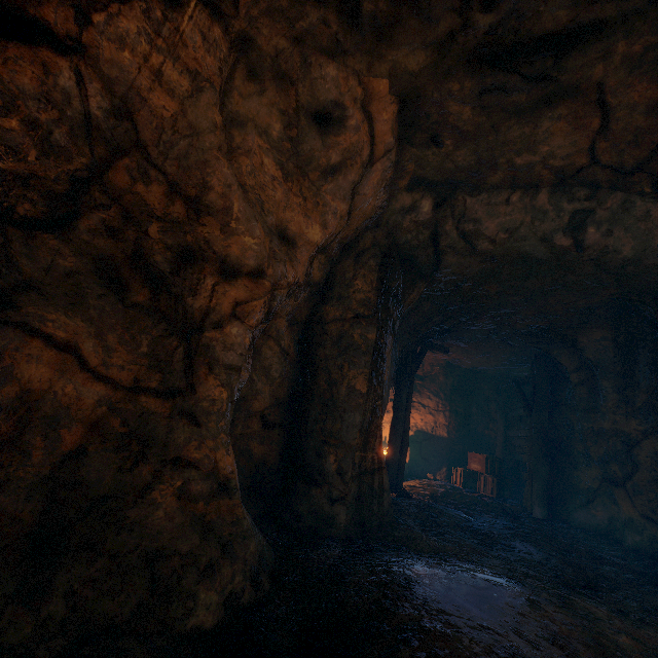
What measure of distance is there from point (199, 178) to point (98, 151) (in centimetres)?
75

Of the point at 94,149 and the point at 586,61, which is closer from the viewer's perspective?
the point at 94,149

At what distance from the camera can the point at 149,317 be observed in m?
3.05

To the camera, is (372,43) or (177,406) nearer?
(177,406)

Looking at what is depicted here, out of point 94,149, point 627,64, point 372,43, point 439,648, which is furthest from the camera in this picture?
point 627,64

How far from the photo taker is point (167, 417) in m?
2.64

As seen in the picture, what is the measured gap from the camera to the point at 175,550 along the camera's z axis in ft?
6.95

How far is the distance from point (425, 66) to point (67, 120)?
316 cm

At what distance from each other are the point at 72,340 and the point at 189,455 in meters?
1.24

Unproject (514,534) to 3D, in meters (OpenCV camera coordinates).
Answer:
(3.42, 3.78, 6.07)

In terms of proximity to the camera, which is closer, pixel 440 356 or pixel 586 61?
pixel 586 61

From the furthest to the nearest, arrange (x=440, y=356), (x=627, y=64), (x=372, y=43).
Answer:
1. (x=440, y=356)
2. (x=627, y=64)
3. (x=372, y=43)

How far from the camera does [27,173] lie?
237cm

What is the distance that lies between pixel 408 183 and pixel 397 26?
248cm

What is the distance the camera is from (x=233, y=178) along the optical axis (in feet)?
9.29

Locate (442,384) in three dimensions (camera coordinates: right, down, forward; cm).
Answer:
(467, 226, 1352)

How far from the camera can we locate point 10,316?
2.15 meters

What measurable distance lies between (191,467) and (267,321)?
1.88 meters

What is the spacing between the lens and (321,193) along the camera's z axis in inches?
159

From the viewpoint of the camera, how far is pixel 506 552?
16.7 feet

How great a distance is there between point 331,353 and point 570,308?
5339mm

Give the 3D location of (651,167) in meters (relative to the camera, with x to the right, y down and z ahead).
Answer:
(4.17, -2.09, 4.25)

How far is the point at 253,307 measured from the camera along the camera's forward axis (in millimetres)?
3162
